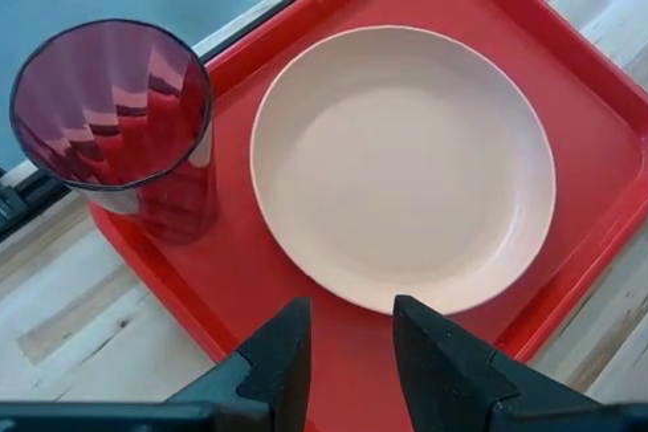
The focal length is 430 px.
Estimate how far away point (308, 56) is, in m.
0.355
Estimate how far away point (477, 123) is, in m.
0.389
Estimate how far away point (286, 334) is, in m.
0.081
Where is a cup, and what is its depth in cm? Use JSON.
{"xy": [110, 101], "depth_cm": 24.4}
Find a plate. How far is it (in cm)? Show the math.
Location: (402, 158)
Edge pixels: (251, 169), (553, 169)
Span in pixels = 553 - 251 = 302 px
Physical span ≈ 25.0 cm
Depth = focal length · physical span / span in pixels = 430 · 25.0 / 302 = 35.6 cm
